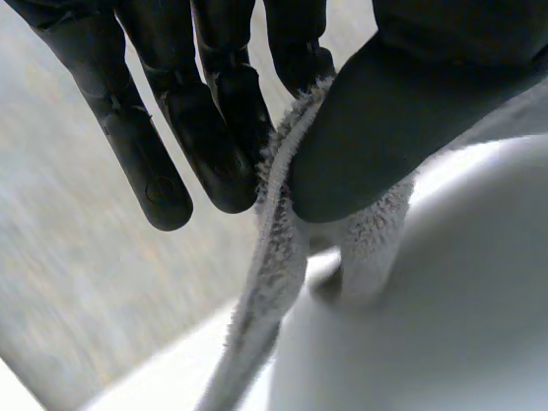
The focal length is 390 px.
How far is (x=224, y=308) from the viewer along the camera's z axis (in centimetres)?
62.6

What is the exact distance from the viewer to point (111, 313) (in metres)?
0.591

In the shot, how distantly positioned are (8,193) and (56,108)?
0.458 feet

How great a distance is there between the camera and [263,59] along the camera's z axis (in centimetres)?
62.5

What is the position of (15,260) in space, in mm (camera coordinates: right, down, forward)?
(-376, 80, 560)

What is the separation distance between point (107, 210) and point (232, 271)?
21.2 centimetres

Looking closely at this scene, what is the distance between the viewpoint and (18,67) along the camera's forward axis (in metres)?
0.551

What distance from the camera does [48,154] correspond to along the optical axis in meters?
0.564

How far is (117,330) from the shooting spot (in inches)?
23.38

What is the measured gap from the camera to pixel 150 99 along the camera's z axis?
0.587 m

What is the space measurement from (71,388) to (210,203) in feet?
1.163

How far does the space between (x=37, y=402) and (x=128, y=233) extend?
278 millimetres

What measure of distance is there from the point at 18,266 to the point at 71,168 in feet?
0.534

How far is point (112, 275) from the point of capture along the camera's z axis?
58.9 centimetres

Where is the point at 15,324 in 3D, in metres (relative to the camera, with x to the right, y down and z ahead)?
(-0.380, 0.176, 0.563)

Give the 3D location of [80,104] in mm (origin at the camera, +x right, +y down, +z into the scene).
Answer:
(-283, -147, 570)

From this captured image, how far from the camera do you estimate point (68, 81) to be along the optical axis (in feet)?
1.851

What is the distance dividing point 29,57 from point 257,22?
33.7cm
